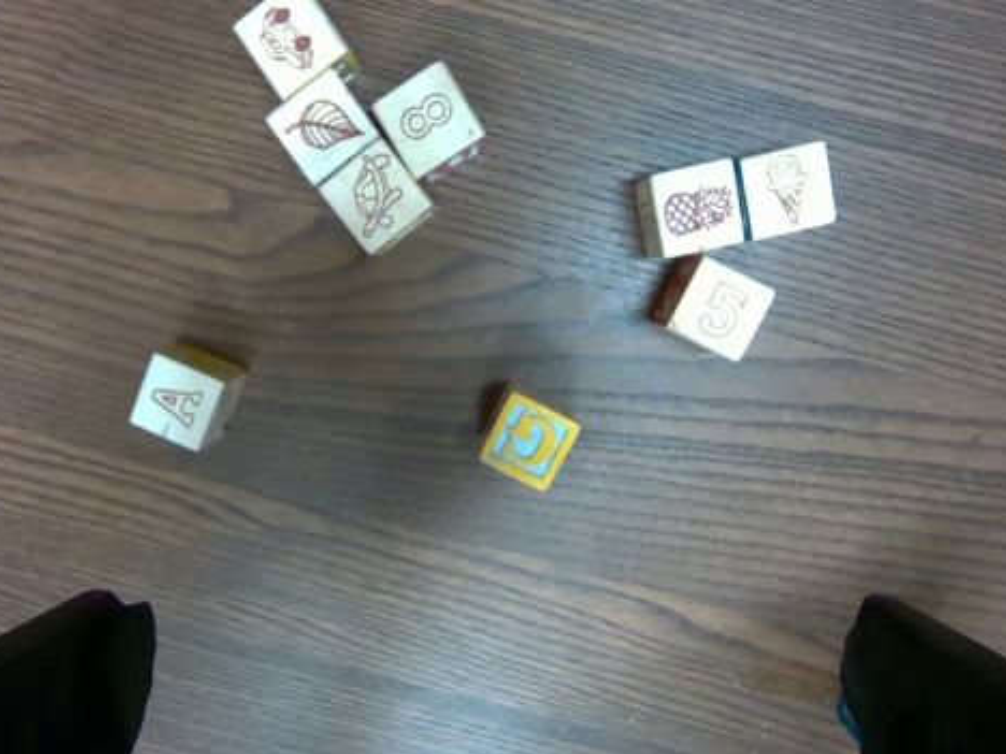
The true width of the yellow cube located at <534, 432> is 0.032 metres.
